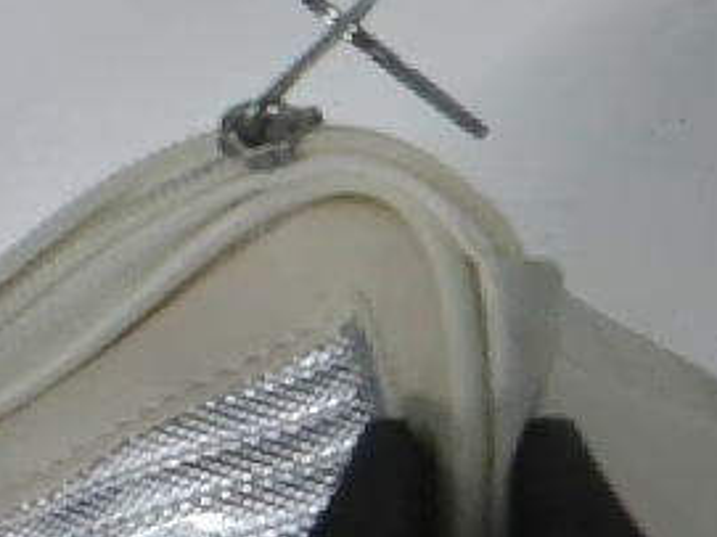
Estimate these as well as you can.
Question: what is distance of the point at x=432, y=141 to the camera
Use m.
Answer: Approximately 0.306 m

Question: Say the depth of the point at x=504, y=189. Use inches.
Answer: Approximately 11.4 in

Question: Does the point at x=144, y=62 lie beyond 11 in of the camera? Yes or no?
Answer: Yes

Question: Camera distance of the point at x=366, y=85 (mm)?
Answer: Approximately 323 mm

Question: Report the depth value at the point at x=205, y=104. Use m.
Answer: Approximately 0.354 m

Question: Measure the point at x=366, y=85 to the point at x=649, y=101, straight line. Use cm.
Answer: Approximately 7.8 cm

